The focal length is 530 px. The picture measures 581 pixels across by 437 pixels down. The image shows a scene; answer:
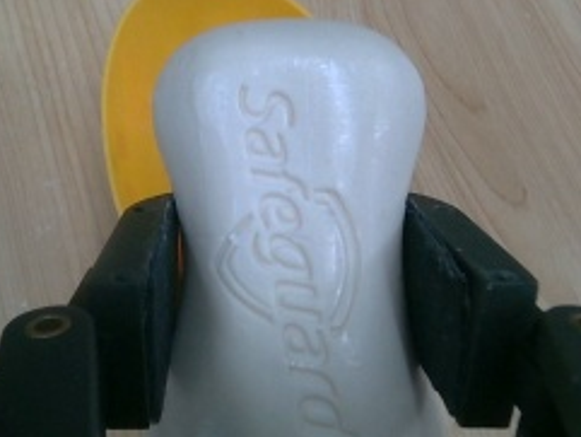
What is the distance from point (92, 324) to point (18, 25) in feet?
0.600

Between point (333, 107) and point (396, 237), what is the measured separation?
2.4 centimetres

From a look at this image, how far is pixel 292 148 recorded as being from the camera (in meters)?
0.082

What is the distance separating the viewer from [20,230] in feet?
0.585

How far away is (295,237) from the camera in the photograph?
82 mm

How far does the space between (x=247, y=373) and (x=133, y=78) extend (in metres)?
0.104

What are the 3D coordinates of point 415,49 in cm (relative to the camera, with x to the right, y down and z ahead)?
(5.2, -7.1, 22.5)

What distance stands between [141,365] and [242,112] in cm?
4.1

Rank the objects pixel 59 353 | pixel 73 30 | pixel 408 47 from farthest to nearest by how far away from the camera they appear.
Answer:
pixel 408 47 → pixel 73 30 → pixel 59 353

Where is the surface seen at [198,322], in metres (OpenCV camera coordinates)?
(-0.015, 0.017, 0.084)

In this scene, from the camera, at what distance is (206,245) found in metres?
0.084

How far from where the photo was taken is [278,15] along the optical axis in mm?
167

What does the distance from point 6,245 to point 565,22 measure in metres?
0.250

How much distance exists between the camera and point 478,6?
23.7 centimetres

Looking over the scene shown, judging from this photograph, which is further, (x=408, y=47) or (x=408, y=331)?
(x=408, y=47)

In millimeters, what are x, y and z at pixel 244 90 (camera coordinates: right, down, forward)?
(-7, -20, 82)

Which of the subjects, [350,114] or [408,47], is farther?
[408,47]

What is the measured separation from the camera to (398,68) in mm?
88

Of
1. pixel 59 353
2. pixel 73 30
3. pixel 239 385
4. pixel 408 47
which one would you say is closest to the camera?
pixel 59 353

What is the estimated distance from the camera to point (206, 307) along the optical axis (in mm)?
84

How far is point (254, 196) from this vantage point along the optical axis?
0.270 ft

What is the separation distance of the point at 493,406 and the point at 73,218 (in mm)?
153

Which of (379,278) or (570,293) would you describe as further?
(570,293)
